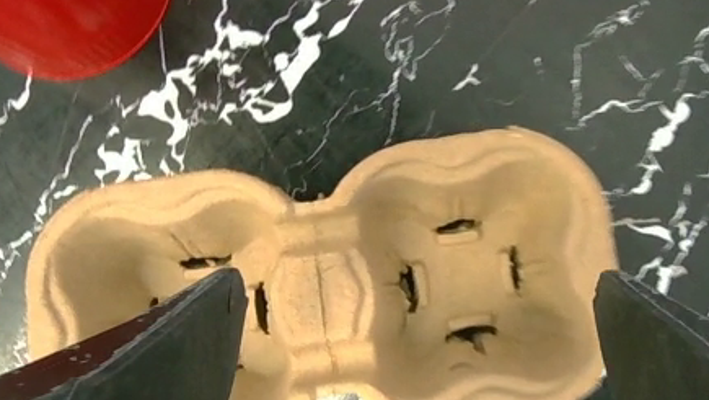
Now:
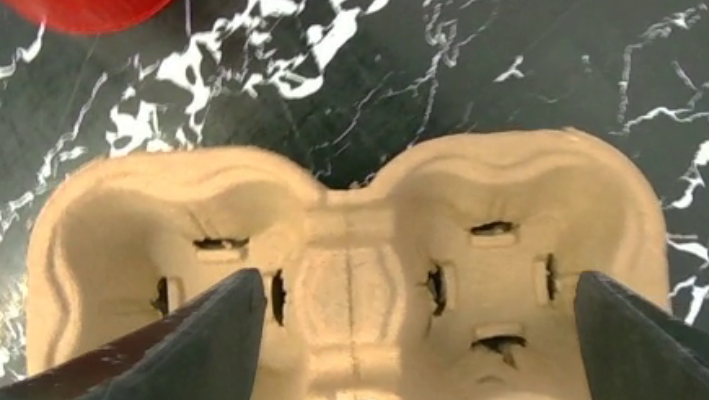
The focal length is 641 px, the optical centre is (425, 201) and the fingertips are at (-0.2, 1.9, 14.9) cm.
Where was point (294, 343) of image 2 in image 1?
[279, 349]
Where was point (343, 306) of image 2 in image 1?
[315, 307]
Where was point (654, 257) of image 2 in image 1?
[601, 239]
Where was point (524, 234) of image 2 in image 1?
[486, 229]
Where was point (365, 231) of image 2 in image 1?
[333, 237]
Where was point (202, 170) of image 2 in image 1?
[179, 194]
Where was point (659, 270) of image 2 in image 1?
[606, 251]
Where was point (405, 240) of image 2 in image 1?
[371, 243]
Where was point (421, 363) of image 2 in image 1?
[398, 357]
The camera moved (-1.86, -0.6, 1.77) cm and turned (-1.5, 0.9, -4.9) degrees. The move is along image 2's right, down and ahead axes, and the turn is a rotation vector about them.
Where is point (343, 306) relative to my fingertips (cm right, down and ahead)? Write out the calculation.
Same point in image 1: (315, 307)
Lens distortion: small
With the camera's turn undone = (315, 307) rotated by (1.5, -0.9, 4.9) degrees = (297, 280)
Shift in x = 297 - 343 = -46 px
Pixels from centre = 297 - 425 = -128 px
Depth = (focal length × move right - pixels from centre × move ahead) / shift = (641 × (-1.86) - (-128) × 1.77) / (-46) = (-1192.26 - (-226.56)) / (-46) = -965.7 / (-46) = 21.0 cm
Right of the camera = (x - centre x) × depth / focal length = (343 - 425) × 21.0 / 641 = -2.7 cm
Down from the camera = (y - centre y) × depth / focal length = (306 - 201) × 21.0 / 641 = 3.4 cm
From the fingertips = (right, down, depth) - fingertips = (-2.7, 3.4, 21.0) - (-0.2, 1.9, 14.9) = (-2.5, 1.5, 6.1) cm
If I closed now, would that point be between the fingertips? no
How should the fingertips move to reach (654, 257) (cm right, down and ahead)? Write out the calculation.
Same point in image 1: (601, 239)
Lens distortion: small
With the camera's turn undone = (601, 239) rotated by (1.5, -0.9, 4.9) degrees = (587, 236)
Shift in x = 587 - 654 = -67 px
Pixels from centre = 587 - 425 = 162 px
Depth = (focal length × move right - pixels from centre × move ahead) / shift = (641 × (-1.86) - 162 × 1.77) / (-67) = (-1192.26 - 286.74) / (-67) = -1479 / (-67) = 22.1 cm
Right of the camera = (x - centre x) × depth / focal length = (654 - 425) × 22.1 / 641 = 7.9 cm
Down from the camera = (y - centre y) × depth / focal length = (257 - 201) × 22.1 / 641 = 1.9 cm
From the fingertips = (right, down, depth) - fingertips = (7.9, 1.9, 22.1) - (-0.2, 1.9, 14.9) = (8.1, 0.0, 7.2) cm
If I closed now, would that point be between the fingertips? no
